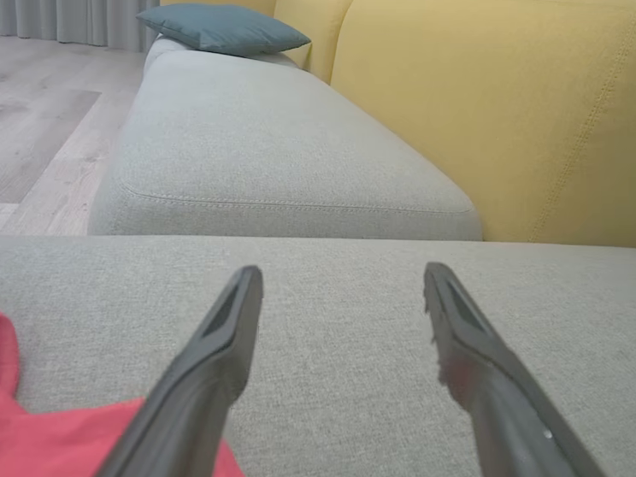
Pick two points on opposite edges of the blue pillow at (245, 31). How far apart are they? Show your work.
Actual size ≈ 65.7 cm
Edge pixels: (137, 16), (309, 41)
Size in pixels = √((309 − 137)² + (41 − 16)²) = 174 px
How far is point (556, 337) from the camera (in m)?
0.30
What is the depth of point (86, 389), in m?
0.20
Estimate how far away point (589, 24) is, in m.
0.57
